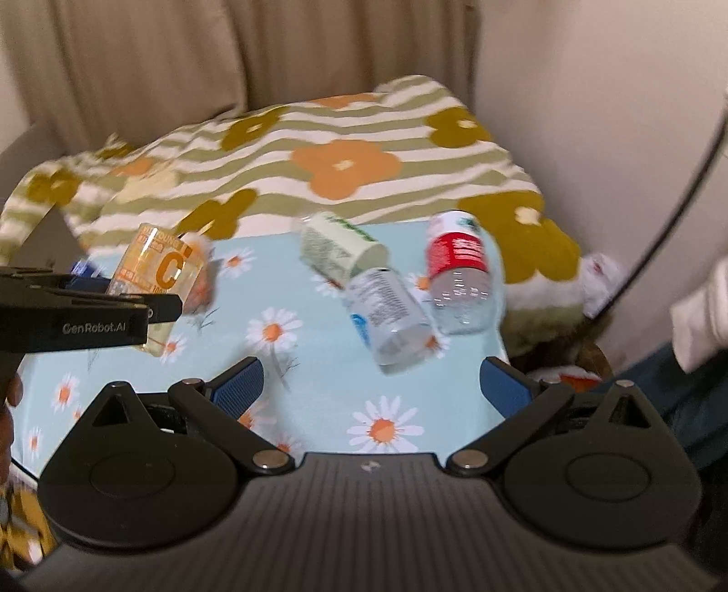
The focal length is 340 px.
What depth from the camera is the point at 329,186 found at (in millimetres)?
827

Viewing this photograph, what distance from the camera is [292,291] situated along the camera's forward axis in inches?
15.27

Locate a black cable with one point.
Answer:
(674,219)

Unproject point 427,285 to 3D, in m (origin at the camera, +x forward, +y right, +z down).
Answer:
(0.377, 0.066, 0.002)

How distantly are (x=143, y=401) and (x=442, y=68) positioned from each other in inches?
61.70

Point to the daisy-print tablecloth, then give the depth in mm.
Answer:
[319, 401], 301 mm

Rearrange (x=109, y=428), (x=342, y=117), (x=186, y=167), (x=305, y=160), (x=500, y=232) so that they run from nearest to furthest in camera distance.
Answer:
1. (x=109, y=428)
2. (x=500, y=232)
3. (x=305, y=160)
4. (x=186, y=167)
5. (x=342, y=117)

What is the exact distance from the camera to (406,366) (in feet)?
1.04

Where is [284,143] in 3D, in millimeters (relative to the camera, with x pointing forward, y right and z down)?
(917, -249, -409)

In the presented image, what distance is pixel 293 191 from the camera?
0.79 m

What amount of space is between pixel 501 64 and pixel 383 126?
500 millimetres

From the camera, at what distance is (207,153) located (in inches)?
41.43

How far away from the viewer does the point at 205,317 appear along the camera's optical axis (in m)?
0.37

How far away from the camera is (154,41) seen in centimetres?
93.8

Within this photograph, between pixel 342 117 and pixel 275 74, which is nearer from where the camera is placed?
pixel 342 117

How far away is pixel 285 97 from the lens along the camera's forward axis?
4.398 feet

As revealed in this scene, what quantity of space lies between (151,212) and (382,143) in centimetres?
72.8

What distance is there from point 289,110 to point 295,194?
535 mm

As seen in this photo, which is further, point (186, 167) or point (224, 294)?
point (186, 167)
